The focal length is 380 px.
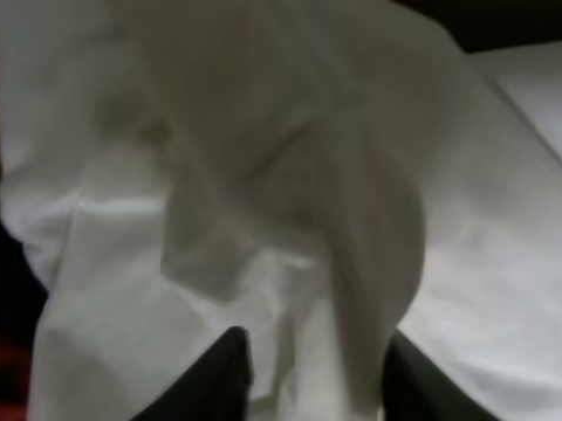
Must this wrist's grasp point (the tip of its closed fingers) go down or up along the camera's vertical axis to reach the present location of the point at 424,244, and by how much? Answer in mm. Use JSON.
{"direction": "up", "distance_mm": 24}

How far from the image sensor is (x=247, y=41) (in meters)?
0.096

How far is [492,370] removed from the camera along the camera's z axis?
120mm

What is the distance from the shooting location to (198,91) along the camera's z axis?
102mm

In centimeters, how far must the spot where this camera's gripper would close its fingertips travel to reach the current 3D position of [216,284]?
3.4

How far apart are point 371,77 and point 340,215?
37mm

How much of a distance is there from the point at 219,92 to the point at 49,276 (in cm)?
7.7

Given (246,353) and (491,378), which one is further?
(491,378)

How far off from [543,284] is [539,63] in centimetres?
6.2

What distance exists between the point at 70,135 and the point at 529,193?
4.96 inches

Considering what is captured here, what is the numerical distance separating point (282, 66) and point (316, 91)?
0.011 metres

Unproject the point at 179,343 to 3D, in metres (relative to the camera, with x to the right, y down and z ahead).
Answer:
(-0.031, 0.042, 0.122)

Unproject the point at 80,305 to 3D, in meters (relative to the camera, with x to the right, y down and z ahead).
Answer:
(-0.060, 0.029, 0.120)

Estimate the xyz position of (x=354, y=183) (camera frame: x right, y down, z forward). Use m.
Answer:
(0.020, -0.007, 0.101)

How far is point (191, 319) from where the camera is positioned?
0.391 ft

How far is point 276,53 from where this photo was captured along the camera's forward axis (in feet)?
0.314

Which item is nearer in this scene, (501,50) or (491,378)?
(501,50)

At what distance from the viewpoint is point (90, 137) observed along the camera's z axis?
0.355 feet

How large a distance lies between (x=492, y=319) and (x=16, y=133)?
0.147 metres

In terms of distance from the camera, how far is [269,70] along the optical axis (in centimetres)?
9.7

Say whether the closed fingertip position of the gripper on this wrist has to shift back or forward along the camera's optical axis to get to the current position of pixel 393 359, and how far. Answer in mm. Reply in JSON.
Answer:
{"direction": "back", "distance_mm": 21}

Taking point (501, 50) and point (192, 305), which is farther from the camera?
point (192, 305)

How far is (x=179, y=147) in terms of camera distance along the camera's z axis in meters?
0.106

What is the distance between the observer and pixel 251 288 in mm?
112

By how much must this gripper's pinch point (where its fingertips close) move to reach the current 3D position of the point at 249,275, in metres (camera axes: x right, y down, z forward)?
(-0.016, -0.015, 0.016)
